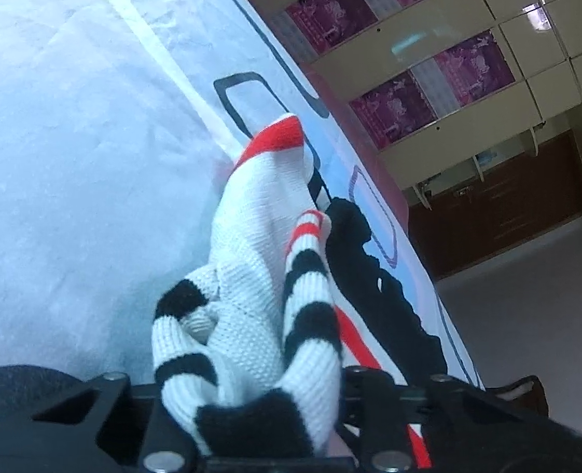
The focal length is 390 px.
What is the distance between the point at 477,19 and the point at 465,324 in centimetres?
235.5

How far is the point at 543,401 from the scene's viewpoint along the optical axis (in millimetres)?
1924

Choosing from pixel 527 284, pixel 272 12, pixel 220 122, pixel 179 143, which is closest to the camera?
pixel 179 143

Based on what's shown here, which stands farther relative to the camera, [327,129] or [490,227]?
[490,227]

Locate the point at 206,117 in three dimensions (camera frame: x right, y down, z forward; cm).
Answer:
(-4.8, -6.9, 21.2)

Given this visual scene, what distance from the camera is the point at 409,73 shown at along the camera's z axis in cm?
222.8

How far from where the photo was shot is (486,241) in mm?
3219

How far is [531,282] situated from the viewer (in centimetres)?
283.8

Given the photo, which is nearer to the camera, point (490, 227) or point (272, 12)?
point (272, 12)

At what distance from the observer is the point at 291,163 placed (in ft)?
0.728

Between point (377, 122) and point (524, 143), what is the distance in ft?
4.183

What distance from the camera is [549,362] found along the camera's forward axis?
215.4 centimetres

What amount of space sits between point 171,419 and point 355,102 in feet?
8.298

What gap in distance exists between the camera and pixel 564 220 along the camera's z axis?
2.940 m

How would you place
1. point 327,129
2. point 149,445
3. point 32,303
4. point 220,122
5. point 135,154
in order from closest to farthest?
point 149,445 < point 32,303 < point 135,154 < point 220,122 < point 327,129

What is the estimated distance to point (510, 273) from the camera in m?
3.102

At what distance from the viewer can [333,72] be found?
90.87 inches

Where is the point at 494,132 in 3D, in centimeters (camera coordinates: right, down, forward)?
(137.8, -71.8, 230.2)

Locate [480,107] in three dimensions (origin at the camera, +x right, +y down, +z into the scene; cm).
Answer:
(124.8, -86.1, 223.6)

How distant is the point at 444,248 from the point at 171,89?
3480 mm

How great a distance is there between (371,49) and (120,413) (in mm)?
2502

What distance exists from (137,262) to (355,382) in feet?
0.267

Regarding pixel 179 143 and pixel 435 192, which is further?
pixel 435 192
